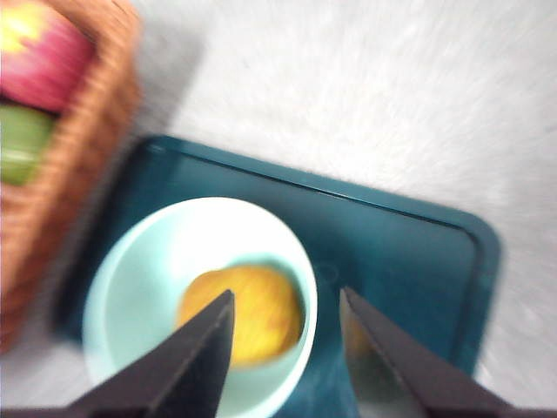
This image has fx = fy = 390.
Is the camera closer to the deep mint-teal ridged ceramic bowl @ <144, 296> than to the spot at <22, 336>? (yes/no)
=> Yes
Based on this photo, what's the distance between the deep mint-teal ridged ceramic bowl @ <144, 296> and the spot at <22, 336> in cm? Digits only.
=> 12.0
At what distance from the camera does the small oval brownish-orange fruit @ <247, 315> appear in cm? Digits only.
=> 20.4
